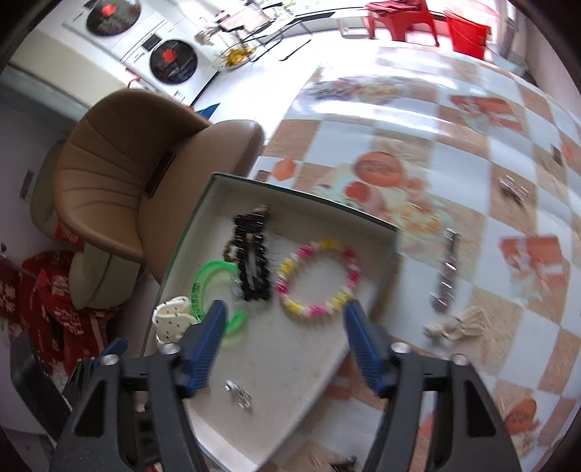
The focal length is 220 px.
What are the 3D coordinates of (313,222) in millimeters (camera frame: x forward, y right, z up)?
(202, 26, 24)

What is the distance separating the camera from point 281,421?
0.169 meters

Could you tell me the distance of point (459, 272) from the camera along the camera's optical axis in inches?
5.55

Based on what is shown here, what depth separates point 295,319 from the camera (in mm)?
190

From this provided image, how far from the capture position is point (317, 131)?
0.770ft

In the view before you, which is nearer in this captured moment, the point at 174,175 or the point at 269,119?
the point at 174,175

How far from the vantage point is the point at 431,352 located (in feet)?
0.446

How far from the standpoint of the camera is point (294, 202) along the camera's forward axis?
0.199m

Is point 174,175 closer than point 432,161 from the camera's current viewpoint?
No

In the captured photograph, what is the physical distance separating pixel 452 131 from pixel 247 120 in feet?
1.602

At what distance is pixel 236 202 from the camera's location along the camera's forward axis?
0.254 meters

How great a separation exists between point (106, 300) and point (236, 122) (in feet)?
4.189

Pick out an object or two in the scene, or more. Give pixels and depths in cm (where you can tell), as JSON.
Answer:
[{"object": "bracelet", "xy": [318, 278]}, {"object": "beige clip", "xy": [458, 325], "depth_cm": 13.0}, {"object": "tray", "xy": [291, 367], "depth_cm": 18.0}, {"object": "silver hair clip", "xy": [447, 272], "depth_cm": 14.5}, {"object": "checked tablecloth", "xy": [490, 145]}]

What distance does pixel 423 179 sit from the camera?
0.560 feet

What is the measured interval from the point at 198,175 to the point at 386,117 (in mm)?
464

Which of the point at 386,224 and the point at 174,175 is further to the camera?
the point at 174,175

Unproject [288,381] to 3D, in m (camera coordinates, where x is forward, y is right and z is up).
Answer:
(0.178, 0.003, -0.121)

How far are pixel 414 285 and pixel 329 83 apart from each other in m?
0.278
